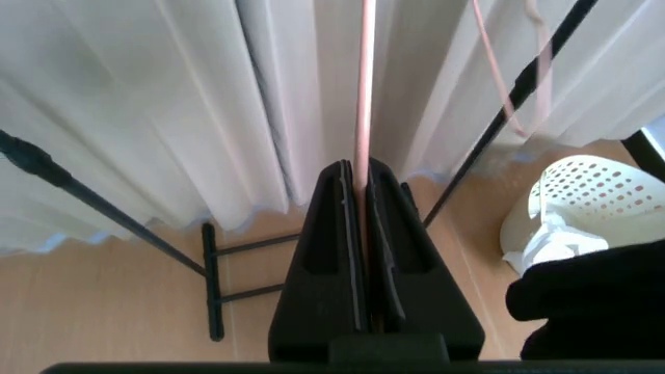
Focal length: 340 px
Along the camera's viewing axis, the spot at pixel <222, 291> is 46.1 in out.
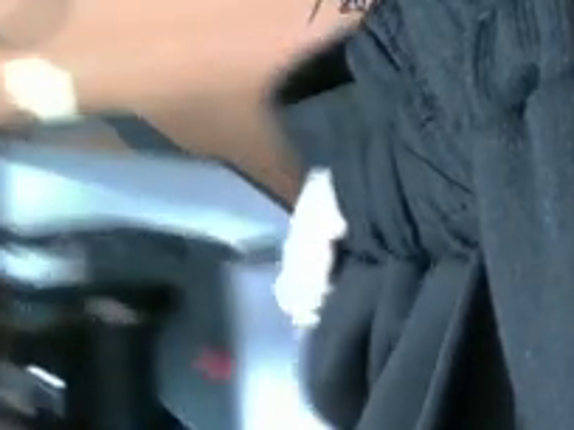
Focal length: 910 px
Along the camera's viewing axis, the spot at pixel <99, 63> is 53.6 in out.
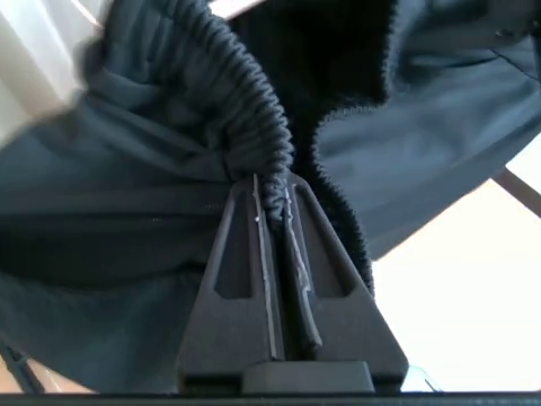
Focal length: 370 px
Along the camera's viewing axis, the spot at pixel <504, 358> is 49.1 in out.
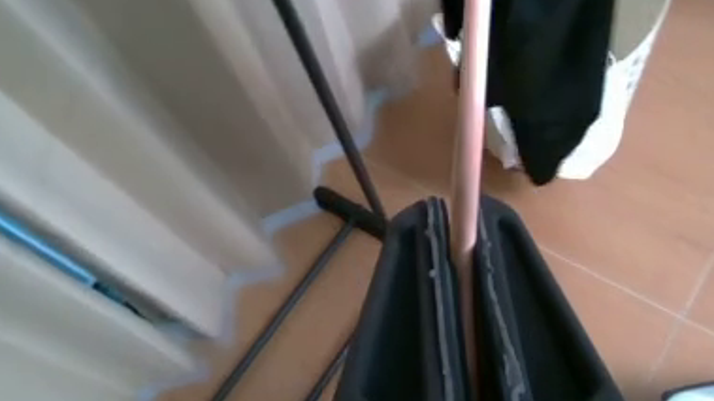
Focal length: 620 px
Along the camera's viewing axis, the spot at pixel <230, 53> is 41.8 in out.
